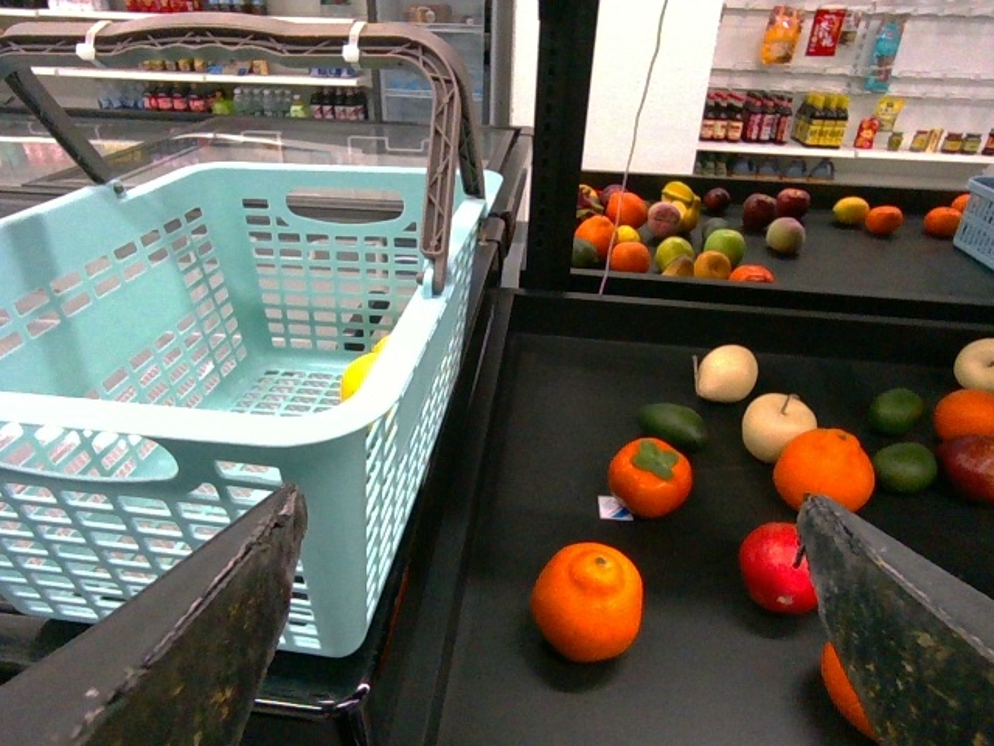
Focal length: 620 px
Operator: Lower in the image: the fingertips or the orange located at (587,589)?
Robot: the orange located at (587,589)
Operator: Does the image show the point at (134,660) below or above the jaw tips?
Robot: below
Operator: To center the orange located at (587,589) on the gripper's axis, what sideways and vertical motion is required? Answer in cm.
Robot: 6.3 centimeters to the right, 31.5 centimeters down
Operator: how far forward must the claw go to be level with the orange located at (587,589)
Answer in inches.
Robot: 10.2 inches
